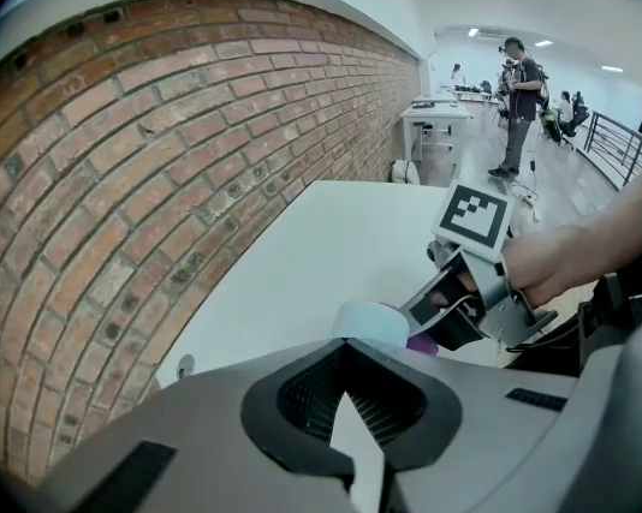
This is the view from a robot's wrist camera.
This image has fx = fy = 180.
Prompt: Quick one: depth of the spot at (301, 172)?
Response: Estimated at 63.5 cm.

Prompt: Are the camera and the spot at (439, 165) separated by more than 100 cm? Answer yes or no.
Response: yes

Prompt: What is the depth value of the spot at (192, 282)?
Response: The spot at (192, 282) sits about 40.8 cm away.

Prompt: Is the spot at (268, 105) less than 30 cm out from the lens? Answer yes or no.
Response: no

Prompt: Is the spot at (334, 251) or the spot at (251, 238) the nearer one?
Response: The spot at (334, 251) is closest.

Prompt: Taking depth into account, what's the distance between the spot at (356, 117) and the spot at (192, 282)?
Response: It comes to 109.2 cm.

Prompt: Give me the range from the camera to the spot at (356, 117).
Response: About 86.2 cm from the camera.

Prompt: How far is the spot at (268, 105) away from the spot at (251, 238)?
Response: Around 41.1 cm.

